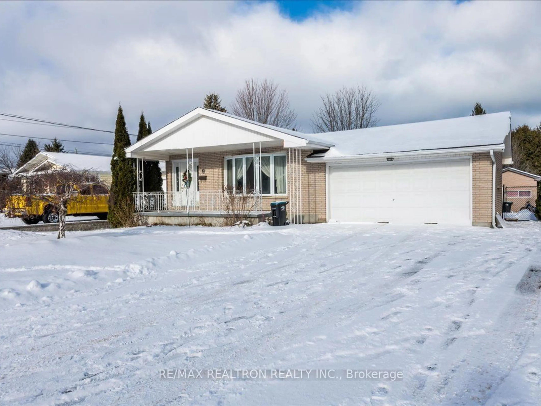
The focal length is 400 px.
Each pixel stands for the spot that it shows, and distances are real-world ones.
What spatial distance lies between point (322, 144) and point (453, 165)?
4.52 meters

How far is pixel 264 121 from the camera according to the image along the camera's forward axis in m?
33.1

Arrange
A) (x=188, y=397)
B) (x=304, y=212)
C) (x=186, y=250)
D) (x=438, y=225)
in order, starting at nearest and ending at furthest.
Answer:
(x=188, y=397)
(x=186, y=250)
(x=438, y=225)
(x=304, y=212)

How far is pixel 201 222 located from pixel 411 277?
33.6 ft

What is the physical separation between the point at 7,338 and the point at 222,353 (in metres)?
2.85

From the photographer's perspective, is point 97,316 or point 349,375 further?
point 97,316

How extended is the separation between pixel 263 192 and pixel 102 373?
12926mm

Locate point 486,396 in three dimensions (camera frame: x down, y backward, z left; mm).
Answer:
(1435, -2896, -1602)

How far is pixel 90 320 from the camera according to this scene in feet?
17.2

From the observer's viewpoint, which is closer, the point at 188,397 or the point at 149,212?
the point at 188,397

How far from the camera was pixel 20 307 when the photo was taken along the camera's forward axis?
19.4 feet

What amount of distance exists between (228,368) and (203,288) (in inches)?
110

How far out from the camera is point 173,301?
5774 millimetres

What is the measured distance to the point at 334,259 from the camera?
7.98 metres

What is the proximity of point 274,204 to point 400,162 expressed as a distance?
460cm

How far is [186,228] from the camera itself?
47.7 ft

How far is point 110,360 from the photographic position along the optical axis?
13.1ft

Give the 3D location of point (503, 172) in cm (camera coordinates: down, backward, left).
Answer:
(-195, -2520, -1504)

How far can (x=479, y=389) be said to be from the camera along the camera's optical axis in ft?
9.87

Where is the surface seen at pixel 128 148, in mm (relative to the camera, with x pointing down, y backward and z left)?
(-2357, -17216, 6102)

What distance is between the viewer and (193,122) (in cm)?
1620

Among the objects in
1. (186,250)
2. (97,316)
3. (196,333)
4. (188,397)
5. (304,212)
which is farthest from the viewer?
(304,212)

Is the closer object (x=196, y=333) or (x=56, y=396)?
(x=56, y=396)
